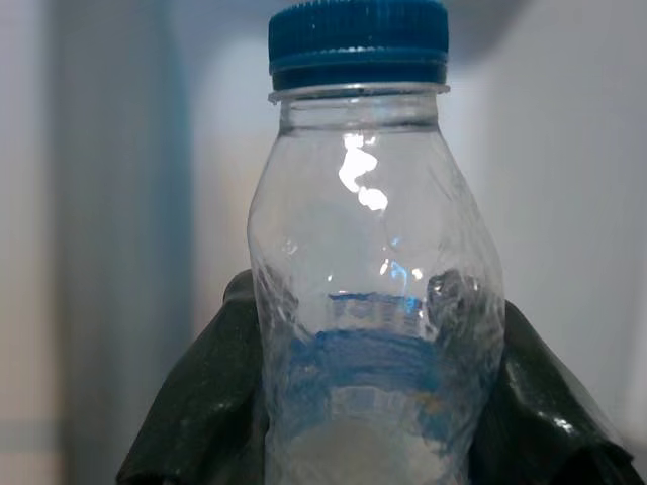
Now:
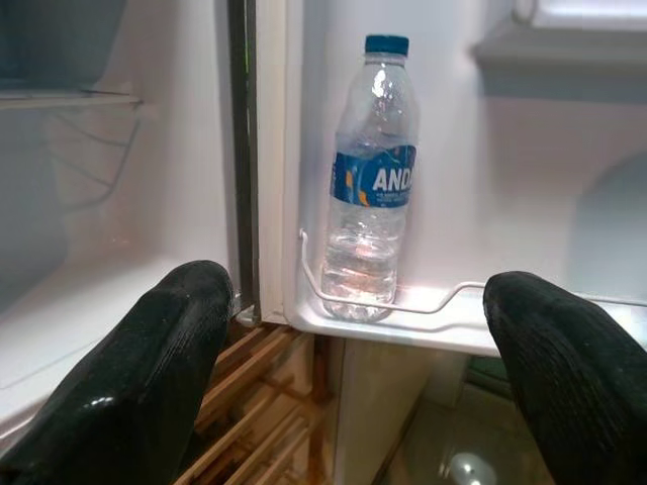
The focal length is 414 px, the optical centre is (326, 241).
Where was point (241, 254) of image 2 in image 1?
out of view
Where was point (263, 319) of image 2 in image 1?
out of view
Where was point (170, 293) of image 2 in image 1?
on the gripper
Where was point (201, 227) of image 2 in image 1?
out of view
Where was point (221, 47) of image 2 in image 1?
out of view
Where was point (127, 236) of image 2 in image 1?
out of view
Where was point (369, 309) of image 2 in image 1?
out of view
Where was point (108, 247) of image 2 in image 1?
out of view
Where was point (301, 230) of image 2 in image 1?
out of view
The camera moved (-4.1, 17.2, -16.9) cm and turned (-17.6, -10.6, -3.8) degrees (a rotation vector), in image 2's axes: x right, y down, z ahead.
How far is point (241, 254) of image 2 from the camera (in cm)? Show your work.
In image 1: out of view, so can't triangulate
Estimated depth ≈ 39.8 cm
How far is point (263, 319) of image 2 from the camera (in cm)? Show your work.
In image 1: out of view, so can't triangulate
Estimated depth ≈ 40.9 cm
